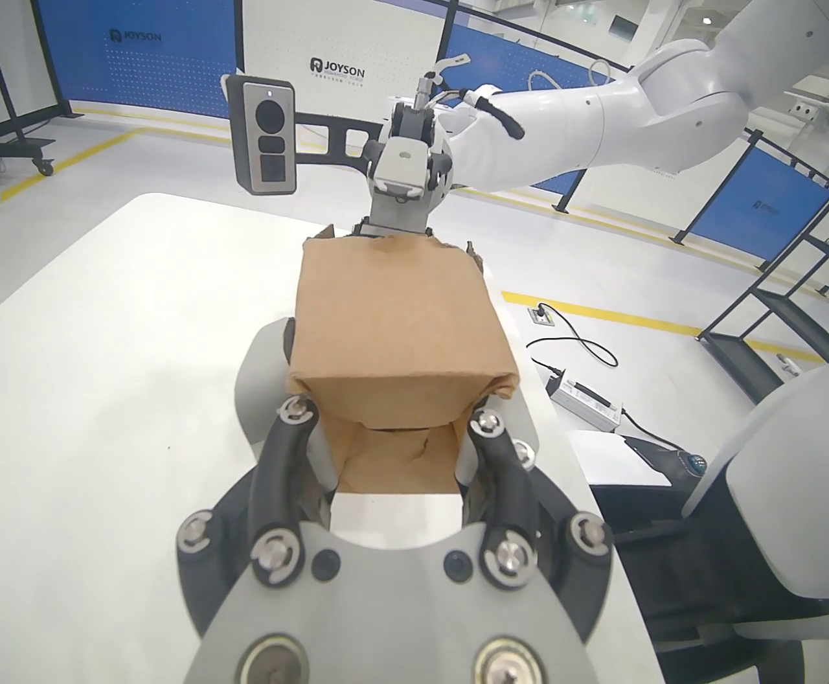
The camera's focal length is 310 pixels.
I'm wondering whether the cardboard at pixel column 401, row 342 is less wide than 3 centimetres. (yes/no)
No
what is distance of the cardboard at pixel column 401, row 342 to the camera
9.6 centimetres
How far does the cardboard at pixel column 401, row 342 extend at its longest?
10.8 centimetres
